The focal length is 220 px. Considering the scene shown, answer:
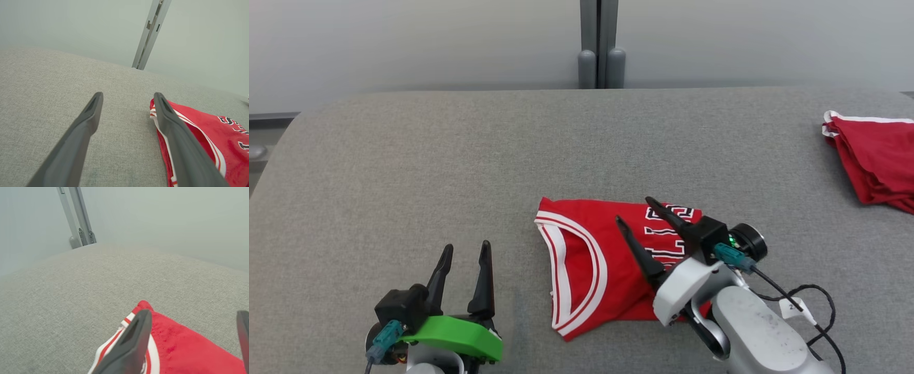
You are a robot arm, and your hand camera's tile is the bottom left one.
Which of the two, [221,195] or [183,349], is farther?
[221,195]

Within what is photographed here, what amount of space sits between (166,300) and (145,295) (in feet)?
0.125

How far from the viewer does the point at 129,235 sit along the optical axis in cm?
99.7

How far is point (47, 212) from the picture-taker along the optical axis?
1056mm

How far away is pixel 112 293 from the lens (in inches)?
14.69

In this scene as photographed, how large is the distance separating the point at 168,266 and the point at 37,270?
0.918 feet

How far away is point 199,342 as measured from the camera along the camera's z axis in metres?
0.189

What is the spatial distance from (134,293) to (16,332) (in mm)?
172

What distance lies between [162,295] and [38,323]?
0.182 metres

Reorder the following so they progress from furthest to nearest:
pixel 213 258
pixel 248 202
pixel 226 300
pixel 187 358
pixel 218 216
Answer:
pixel 213 258
pixel 218 216
pixel 248 202
pixel 226 300
pixel 187 358

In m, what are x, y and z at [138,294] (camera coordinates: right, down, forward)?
(0.022, 0.023, 0.354)

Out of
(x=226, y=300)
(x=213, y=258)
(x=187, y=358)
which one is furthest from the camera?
(x=213, y=258)

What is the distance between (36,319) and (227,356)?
28.3 cm

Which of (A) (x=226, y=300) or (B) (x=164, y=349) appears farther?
(A) (x=226, y=300)

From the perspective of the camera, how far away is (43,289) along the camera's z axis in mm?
437

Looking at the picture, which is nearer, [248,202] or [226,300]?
[226,300]

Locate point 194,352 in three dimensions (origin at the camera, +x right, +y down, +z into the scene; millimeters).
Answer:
(59, 62, 178)

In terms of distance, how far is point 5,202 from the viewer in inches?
37.28

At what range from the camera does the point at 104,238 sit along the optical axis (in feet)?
3.730

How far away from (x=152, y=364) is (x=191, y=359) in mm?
33

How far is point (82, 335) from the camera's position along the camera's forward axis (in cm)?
29.9

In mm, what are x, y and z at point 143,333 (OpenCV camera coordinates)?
(8, 22, 92)

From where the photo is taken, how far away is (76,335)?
304 millimetres
